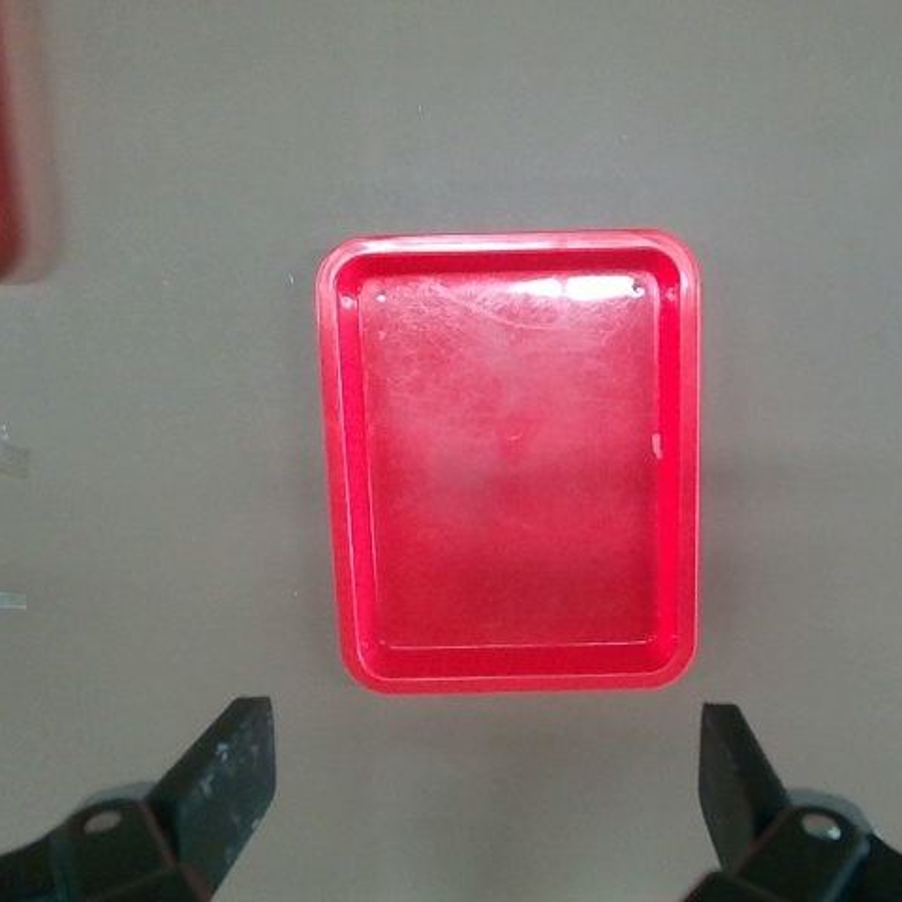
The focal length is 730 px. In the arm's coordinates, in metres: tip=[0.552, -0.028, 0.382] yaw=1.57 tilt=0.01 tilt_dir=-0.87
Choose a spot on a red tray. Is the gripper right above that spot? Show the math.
Red tray: pixel (510, 470)
Spot straight below the gripper: (527, 470)
Gap right in the picture ≈ -0.013 m
Gap up in the picture ≈ -0.001 m
Picture right, in the arm's axes = (cos(yaw), sin(yaw)) = (cos(1.57), sin(1.57)) = (0.001, 1.000)
Picture up, in the arm's axes = (-sin(yaw), cos(yaw)) = (-1.000, 0.001)
Move = gap right * picture right + gap up * picture up = -0.013 * (0.001, 1.000) + (-0.001) * (-1.000, 0.001) = (0.001, -0.013) m
Target = tip + move = (0.552, -0.028) + (0.001, -0.013) = (0.553, -0.041) m
Distance to move = sqrt(0.001^2 + (-0.013)^2) = 0.013 m
Lined up (within 0.02 m)? 0.013 < 0.02, so yes
